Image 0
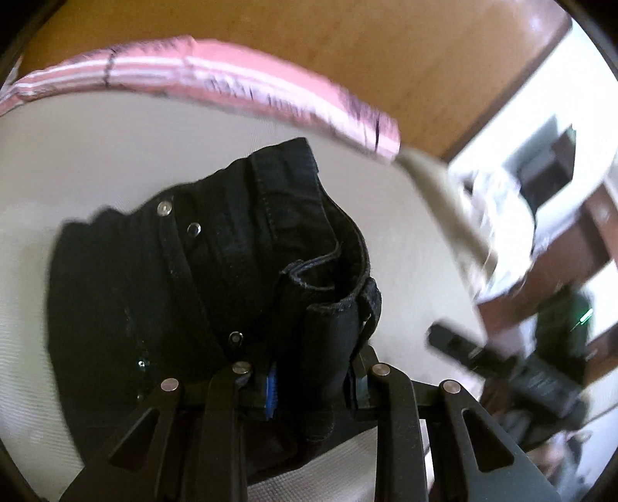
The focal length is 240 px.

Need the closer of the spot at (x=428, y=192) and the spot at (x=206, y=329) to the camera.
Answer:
the spot at (x=206, y=329)
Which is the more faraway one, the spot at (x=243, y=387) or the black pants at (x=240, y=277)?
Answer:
the black pants at (x=240, y=277)
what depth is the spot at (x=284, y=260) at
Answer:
12.1 cm
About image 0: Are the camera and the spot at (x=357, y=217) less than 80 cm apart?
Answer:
yes
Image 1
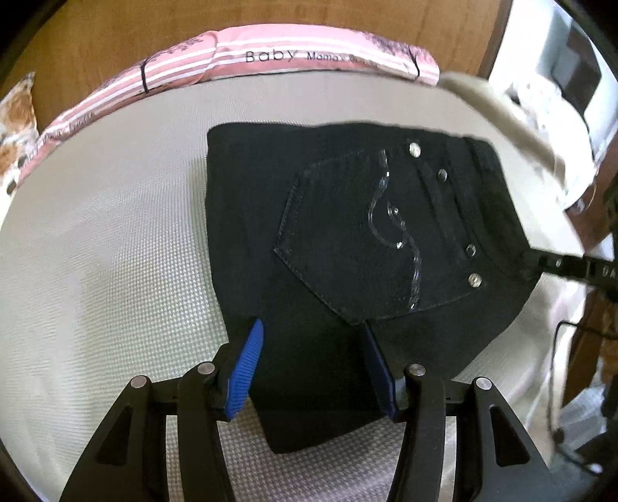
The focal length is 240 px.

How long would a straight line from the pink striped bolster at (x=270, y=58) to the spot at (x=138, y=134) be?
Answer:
26.2 cm
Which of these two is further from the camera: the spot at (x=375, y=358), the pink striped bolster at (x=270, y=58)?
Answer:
the pink striped bolster at (x=270, y=58)
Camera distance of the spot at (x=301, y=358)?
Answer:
12.3 cm
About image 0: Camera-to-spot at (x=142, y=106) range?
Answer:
24.1 cm
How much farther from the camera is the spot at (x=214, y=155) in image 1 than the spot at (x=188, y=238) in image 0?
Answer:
3.3 cm
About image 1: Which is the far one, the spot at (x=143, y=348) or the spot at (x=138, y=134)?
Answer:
the spot at (x=138, y=134)
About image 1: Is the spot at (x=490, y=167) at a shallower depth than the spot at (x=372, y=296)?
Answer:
no
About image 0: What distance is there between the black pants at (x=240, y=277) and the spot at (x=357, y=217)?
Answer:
28.0 cm
